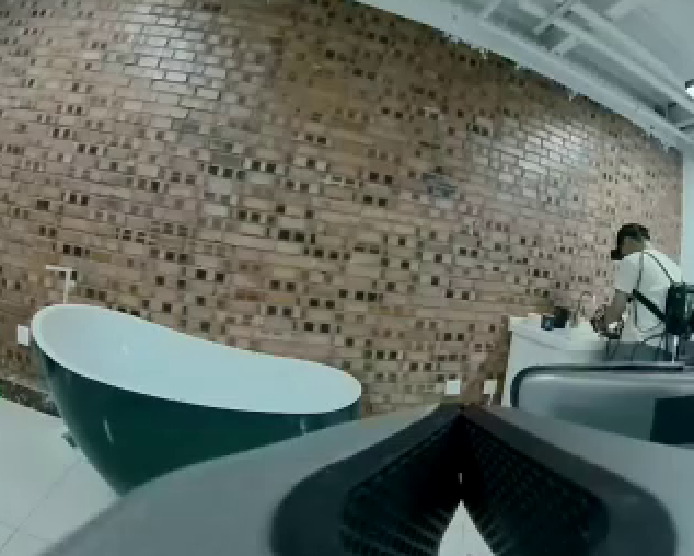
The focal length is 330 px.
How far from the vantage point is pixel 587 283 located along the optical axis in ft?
6.020

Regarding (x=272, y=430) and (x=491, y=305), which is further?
(x=491, y=305)

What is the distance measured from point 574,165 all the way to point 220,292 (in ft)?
7.322

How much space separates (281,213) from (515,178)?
132.8cm

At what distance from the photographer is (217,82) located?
1505mm

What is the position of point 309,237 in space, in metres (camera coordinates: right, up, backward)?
(-0.182, 0.193, -1.630)

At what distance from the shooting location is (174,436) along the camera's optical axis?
39.86 inches

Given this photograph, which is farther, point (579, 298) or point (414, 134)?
point (579, 298)

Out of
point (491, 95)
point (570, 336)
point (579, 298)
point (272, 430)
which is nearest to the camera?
point (272, 430)

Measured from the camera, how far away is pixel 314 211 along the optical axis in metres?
1.620

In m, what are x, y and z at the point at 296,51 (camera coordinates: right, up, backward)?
(-0.320, 1.136, -1.520)

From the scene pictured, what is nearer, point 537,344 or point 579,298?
point 537,344

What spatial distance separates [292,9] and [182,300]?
1.558m

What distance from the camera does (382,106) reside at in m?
1.590

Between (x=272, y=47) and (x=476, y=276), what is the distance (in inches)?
64.77

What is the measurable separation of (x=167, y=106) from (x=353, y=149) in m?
0.948

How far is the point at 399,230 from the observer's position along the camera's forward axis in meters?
1.669

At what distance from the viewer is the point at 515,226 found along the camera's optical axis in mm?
1734

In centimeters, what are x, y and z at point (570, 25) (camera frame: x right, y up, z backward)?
(119.4, 149.7, -128.0)

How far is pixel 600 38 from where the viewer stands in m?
1.309

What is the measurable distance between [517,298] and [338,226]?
1133mm

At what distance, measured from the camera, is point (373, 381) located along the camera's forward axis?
1737 mm

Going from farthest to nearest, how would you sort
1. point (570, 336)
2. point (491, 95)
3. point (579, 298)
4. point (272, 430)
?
1. point (579, 298)
2. point (491, 95)
3. point (570, 336)
4. point (272, 430)
